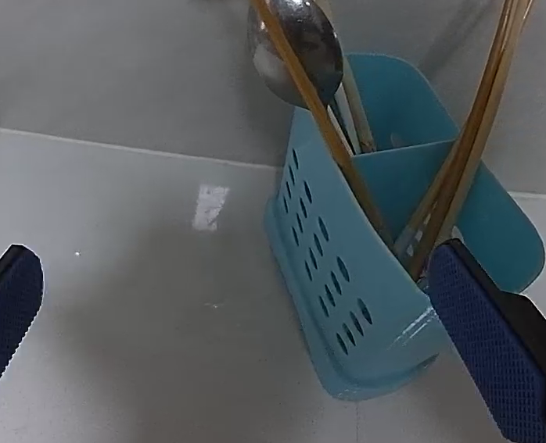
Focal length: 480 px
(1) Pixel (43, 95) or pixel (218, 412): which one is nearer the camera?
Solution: pixel (218, 412)
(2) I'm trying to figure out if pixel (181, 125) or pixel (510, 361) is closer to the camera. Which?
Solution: pixel (510, 361)
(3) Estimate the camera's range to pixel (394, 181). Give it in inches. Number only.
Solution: 9.6
